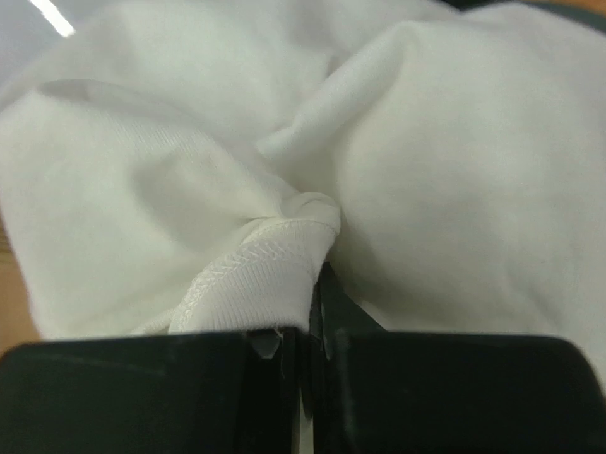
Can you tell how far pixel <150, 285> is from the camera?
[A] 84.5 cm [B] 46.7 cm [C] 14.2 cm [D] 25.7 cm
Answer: C
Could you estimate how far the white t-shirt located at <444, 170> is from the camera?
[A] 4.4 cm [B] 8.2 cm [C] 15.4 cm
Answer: C
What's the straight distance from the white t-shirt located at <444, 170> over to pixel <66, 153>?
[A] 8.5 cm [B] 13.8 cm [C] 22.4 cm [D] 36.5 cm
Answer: B
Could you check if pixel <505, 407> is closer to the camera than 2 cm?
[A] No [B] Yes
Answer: A
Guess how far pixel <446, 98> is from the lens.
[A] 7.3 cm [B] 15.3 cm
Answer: B
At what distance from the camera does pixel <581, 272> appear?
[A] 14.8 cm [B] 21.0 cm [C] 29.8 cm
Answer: A
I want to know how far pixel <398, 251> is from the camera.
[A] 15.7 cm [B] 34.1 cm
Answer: A
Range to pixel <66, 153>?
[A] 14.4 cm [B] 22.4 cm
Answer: A
